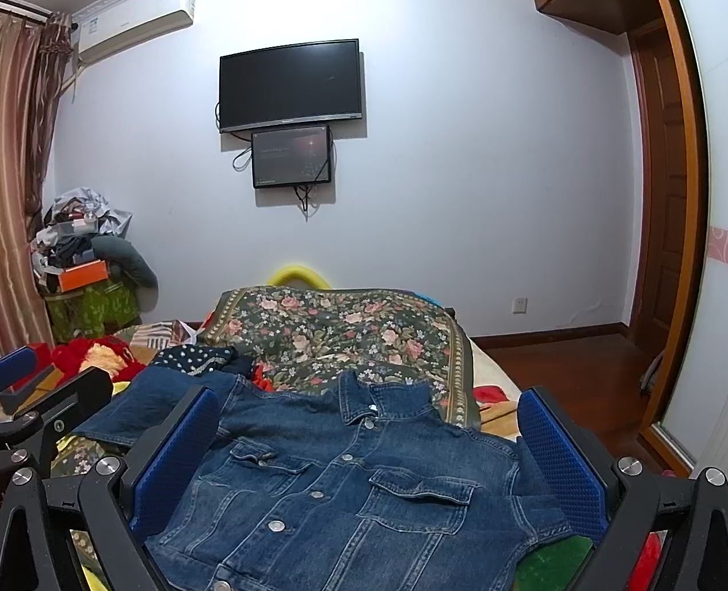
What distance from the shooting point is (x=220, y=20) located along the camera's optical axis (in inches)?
52.91

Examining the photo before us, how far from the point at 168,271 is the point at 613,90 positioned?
2.87 meters

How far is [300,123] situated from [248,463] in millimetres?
1516

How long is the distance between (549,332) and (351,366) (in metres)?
1.72

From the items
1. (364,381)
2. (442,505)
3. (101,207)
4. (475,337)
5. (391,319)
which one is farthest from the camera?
(475,337)

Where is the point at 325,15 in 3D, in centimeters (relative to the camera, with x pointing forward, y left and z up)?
(138.2, 20.1, 142.4)

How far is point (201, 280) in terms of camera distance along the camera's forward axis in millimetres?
1781

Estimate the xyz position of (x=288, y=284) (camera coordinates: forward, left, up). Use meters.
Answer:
(1.785, 0.386, 0.057)

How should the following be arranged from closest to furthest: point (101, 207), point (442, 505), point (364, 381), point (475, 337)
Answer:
point (442, 505) < point (364, 381) < point (101, 207) < point (475, 337)

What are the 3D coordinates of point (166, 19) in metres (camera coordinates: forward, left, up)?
(1.225, 1.056, 1.466)

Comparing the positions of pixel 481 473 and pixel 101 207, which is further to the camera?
pixel 101 207

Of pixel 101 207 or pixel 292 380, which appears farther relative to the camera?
pixel 101 207

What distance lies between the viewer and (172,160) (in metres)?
1.58

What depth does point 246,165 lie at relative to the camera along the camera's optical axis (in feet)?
5.31

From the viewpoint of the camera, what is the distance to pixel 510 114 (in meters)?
1.58

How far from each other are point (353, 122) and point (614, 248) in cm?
175.0

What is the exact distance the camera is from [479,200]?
1726 millimetres

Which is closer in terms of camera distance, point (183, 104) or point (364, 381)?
point (364, 381)

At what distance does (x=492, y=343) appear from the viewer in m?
1.95

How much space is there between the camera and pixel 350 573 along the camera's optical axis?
0.765 ft

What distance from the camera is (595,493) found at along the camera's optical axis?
0.195 ft

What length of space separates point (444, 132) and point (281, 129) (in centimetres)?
80.3

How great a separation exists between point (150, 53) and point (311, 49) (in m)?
0.96
